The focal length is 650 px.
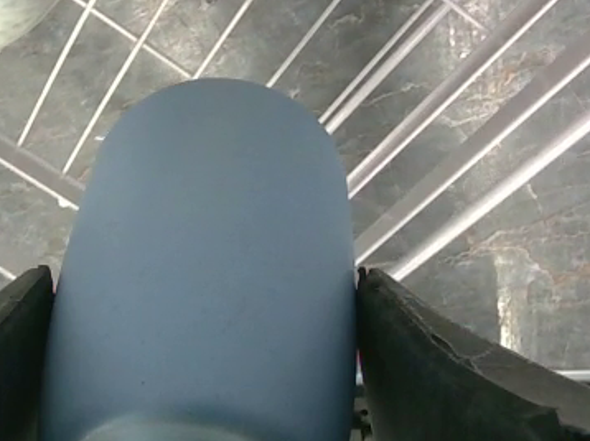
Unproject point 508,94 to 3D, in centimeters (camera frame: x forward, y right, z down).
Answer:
(30.4, 9.5, -5.7)

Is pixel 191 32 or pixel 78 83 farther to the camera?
pixel 78 83

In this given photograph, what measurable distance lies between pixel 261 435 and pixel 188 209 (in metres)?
0.05

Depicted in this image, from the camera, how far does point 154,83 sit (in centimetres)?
32.1

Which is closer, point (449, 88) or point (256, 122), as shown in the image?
point (256, 122)

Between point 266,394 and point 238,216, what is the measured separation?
0.122 feet

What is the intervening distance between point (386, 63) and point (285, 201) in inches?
7.19

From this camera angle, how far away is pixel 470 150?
0.32 meters

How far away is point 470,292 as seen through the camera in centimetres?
37.2

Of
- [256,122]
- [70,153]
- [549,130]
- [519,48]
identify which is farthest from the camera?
[70,153]

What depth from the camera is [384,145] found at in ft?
1.07

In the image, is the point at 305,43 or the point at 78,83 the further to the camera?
the point at 78,83

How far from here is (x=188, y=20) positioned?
0.30m

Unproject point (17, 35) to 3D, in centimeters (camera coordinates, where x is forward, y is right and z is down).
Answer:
(20.0, -9.0, -6.1)

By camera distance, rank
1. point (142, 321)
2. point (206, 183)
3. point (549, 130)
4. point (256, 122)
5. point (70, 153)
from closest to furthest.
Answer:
point (142, 321)
point (206, 183)
point (256, 122)
point (549, 130)
point (70, 153)

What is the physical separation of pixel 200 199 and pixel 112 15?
0.21m

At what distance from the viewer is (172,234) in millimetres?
124

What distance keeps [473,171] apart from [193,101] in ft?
0.66

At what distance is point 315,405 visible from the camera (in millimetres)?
113

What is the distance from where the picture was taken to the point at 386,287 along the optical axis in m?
0.14

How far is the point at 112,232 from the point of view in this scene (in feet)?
0.42

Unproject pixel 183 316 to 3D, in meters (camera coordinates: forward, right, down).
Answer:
(0.112, -0.020, 0.017)

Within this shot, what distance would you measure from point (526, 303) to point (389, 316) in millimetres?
270
